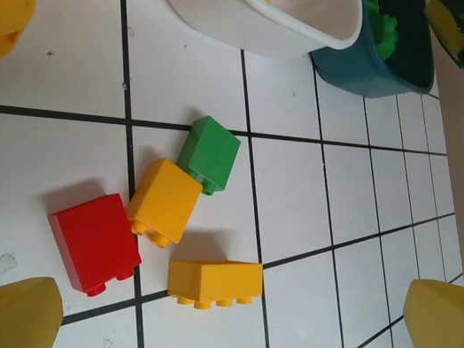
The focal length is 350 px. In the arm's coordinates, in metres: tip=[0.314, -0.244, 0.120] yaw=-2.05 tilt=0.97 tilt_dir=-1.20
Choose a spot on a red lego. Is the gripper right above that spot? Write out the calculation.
Red lego: at (96, 242)
Spot straight below the gripper: (88, 273)
Gap right in the image ≈ 0.002 m
Gap up in the image ≈ 0.015 m
Image right, in the arm's axes = (cos(yaw), sin(yaw)) = (cos(-2.05), sin(-2.05)) = (-0.461, -0.887)
Image up, in the arm's axes = (-sin(yaw), cos(yaw)) = (0.887, -0.461)
Move = gap right × image right + gap up × image up = 0.002 × (-0.461, -0.887) + 0.015 × (0.887, -0.461) = (0.012, -0.009) m
Target = tip + move = (0.314, -0.244) + (0.012, -0.009) = (0.326, -0.253) m
Distance to move = √(0.012² + (-0.009)²) = 0.015 m
Lined up (within 0.02 m)? 0.015 < 0.02, so yes
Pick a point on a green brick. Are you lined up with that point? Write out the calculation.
Green brick: at (208, 153)
Spot straight below the gripper: (88, 273)
Gap right in the image ≈ 0.068 m
Gap up in the image ≈ 0.068 m
Image right, in the arm's axes = (cos(yaw), sin(yaw)) = (cos(-2.05), sin(-2.05)) = (-0.461, -0.887)
Image up, in the arm's axes = (-sin(yaw), cos(yaw)) = (0.887, -0.461)
Move = gap right × image right + gap up × image up = 0.068 × (-0.461, -0.887) + 0.068 × (0.887, -0.461) = (0.029, -0.092) m
Target = tip + move = (0.314, -0.244) + (0.029, -0.092) = (0.343, -0.336) m
Distance to move = √(0.029² + (-0.092)²) = 0.096 m
Lined up (within 0.02 m)? 0.096 ≥ 0.02, so no
